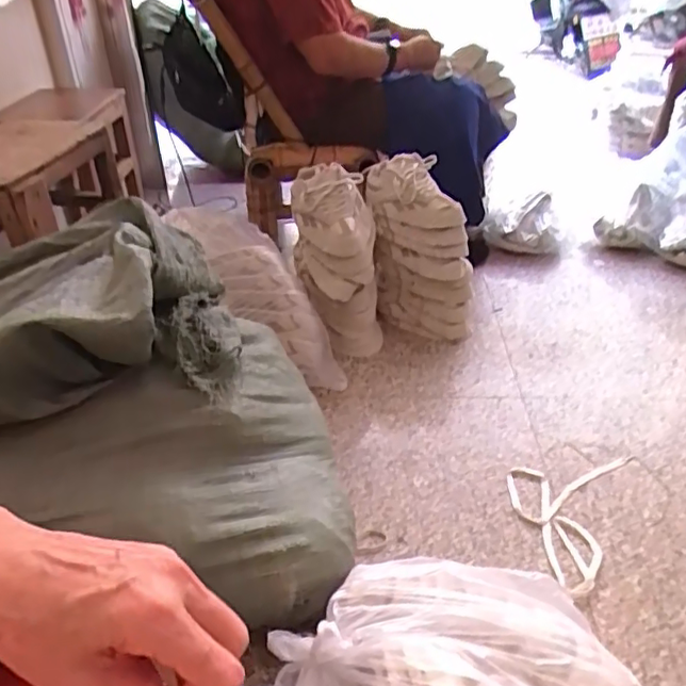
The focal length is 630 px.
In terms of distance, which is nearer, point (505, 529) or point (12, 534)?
point (12, 534)

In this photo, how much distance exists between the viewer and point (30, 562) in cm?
28.9

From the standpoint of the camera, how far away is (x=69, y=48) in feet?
3.99

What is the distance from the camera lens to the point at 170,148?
182.1cm

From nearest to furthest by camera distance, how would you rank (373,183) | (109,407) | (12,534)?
(12,534) < (109,407) < (373,183)

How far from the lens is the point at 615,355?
4.542ft

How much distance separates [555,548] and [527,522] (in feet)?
0.19

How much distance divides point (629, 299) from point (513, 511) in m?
0.82

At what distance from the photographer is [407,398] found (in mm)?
1270

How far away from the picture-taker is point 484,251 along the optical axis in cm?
183.8

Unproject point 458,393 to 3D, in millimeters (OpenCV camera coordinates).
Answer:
(236, 103, 1280)

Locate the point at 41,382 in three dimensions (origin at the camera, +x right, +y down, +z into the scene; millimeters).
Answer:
(-338, 45, 703)

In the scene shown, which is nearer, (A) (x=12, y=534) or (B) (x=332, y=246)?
(A) (x=12, y=534)

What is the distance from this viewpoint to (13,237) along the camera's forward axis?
105.1 cm

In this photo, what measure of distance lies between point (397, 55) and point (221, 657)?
154.4 centimetres

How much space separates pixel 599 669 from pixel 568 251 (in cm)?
133.4

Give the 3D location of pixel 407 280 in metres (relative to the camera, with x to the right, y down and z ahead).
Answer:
(0.145, -0.140, 1.410)

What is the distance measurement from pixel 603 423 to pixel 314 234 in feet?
2.21

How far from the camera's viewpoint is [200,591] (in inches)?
12.28

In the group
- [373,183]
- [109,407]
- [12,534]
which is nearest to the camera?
[12,534]

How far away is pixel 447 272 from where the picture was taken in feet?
4.42

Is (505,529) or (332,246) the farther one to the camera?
(332,246)

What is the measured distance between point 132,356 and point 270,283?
487 millimetres
